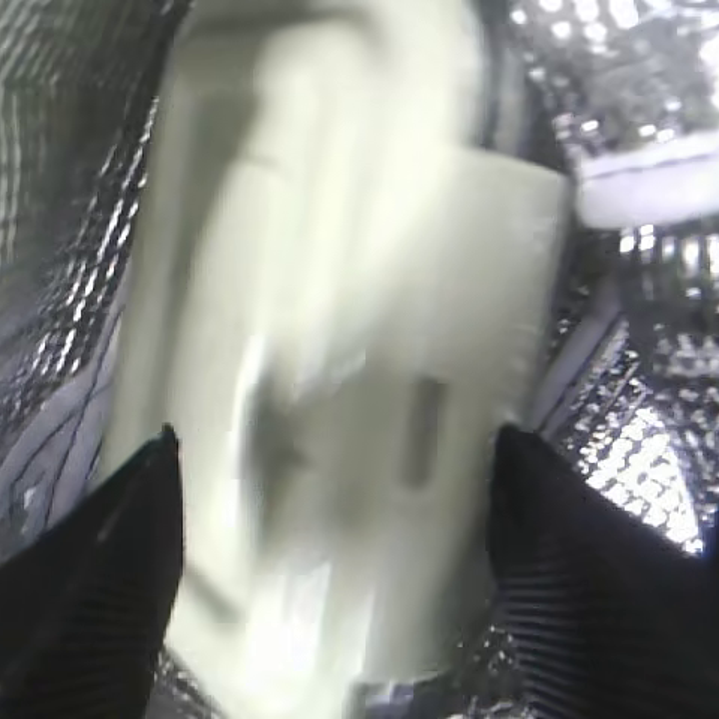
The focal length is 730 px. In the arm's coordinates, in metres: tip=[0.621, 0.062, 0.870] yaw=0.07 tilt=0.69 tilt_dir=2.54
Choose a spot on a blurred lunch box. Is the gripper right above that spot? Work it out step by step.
Blurred lunch box: pixel (328, 376)
Going straight down, the gripper lands at: (338, 486)
Error right in the image ≈ 0.001 m
Error up in the image ≈ 0.019 m
Image right, in the arm's axes = (cos(yaw), sin(yaw)) = (cos(0.07), sin(0.07)) = (0.998, 0.070)
Image up, in the arm's axes = (-sin(yaw), cos(yaw)) = (-0.070, 0.998)
Move = error right * image right + error up * image up = 0.001 * (0.998, 0.070) + 0.019 * (-0.070, 0.998) = (0.000, 0.019) m
Target = tip + move = (0.621, 0.062) + (0.000, 0.019) = (0.621, 0.081) m
Length of the move = sqrt(0.000^2 + 0.019^2) = 0.019 m
Lined up (within 0.02 m)? 0.019 < 0.02, so yes
